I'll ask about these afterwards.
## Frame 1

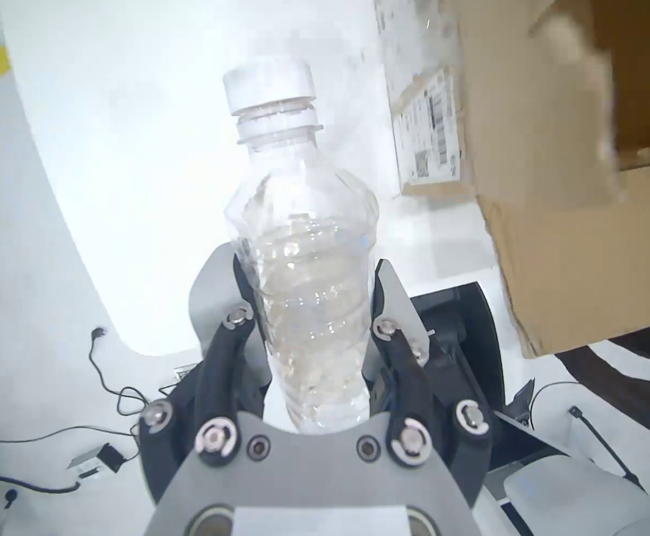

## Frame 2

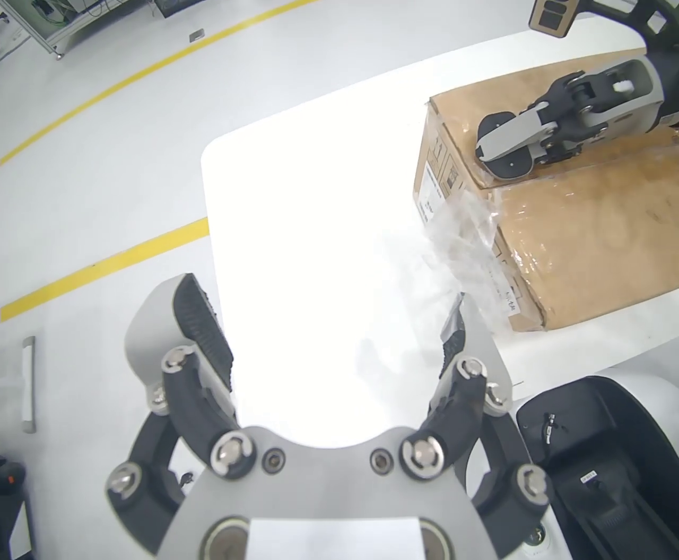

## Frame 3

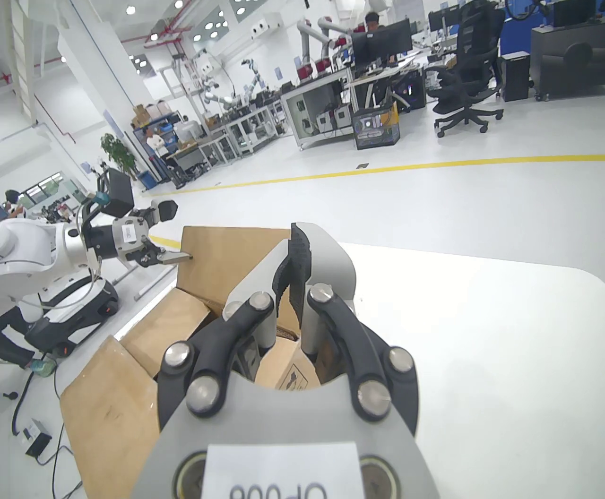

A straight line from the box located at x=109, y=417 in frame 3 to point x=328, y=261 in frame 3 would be 0.348 m long.
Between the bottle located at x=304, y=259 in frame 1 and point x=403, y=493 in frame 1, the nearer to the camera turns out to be point x=403, y=493 in frame 1.
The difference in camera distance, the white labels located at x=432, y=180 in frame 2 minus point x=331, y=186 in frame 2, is -0.135 m.
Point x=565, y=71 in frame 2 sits 0.229 m from the camera.
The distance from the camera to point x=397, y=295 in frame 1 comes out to 0.110 m.
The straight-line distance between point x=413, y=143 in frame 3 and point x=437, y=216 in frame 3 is 1.176 m.
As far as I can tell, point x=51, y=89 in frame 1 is 0.264 m from the camera.
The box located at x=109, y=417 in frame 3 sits 0.250 m from the camera.
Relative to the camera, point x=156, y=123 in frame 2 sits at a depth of 1.478 m.
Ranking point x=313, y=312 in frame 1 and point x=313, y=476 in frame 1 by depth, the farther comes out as point x=313, y=312 in frame 1.
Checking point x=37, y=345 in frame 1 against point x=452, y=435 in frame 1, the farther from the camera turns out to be point x=37, y=345 in frame 1.
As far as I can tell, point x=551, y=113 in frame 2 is 0.171 m from the camera.
